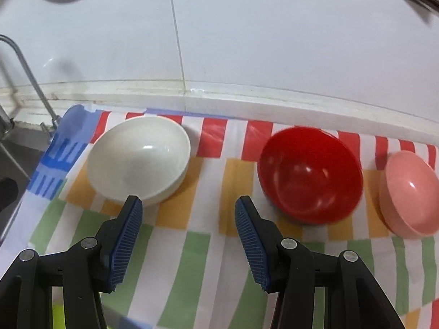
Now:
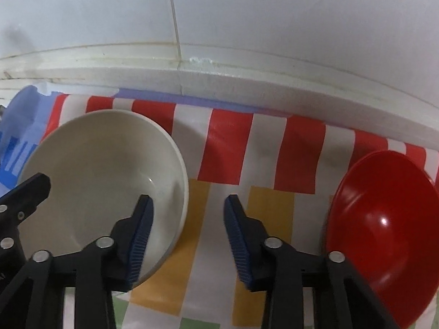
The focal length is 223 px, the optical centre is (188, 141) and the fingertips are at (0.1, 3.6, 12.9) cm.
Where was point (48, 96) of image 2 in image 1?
[93, 112]
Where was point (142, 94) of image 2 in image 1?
[161, 111]
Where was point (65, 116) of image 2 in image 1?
[109, 125]
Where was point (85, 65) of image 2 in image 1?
[122, 92]
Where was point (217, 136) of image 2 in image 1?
[207, 133]
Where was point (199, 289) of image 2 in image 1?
[197, 214]
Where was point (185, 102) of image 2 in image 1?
[188, 115]
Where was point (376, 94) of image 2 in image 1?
[311, 101]
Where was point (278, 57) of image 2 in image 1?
[242, 85]
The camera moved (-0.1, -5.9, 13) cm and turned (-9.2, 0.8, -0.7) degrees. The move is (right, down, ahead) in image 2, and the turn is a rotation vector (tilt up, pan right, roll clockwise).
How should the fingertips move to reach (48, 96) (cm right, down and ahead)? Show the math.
In image 1: (93, 112)
Lens distortion: too large to triangulate
Estimated depth: about 24.4 cm
Right of the camera: about -18.1 cm
Down from the camera: about -5.8 cm
Offset = (right, down, depth) - fingertips = (-18.1, -5.8, 24.4) - (0.1, 3.6, 12.9) = (-18.2, -9.4, 11.5) cm
Would closing now pinch that exact spot? no
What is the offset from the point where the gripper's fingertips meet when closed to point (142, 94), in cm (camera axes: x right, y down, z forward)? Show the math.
In image 1: (161, 111)
Lens distortion: small
With the camera's turn undone = (161, 111) rotated by (9.2, -0.8, 0.7) degrees = (157, 73)
Parallax in y = 73 - 94 = -21 px
Pixels from centre = 73 - 141 = -68 px
Depth = (focal length * move down - pixels from centre * move ahead) / parallax = (223 * (-5.9) - (-68) * 13) / (-21) = (-1315.7 - (-884)) / (-21) = -431.7 / (-21) = 20.6 cm
Right of the camera: about -4.4 cm
Down from the camera: about -4.5 cm
Offset = (right, down, depth) - fingertips = (-4.4, -4.5, 20.6) - (0.1, 3.6, 12.9) = (-4.5, -8.1, 7.7) cm
Would closing now pinch that exact spot? no
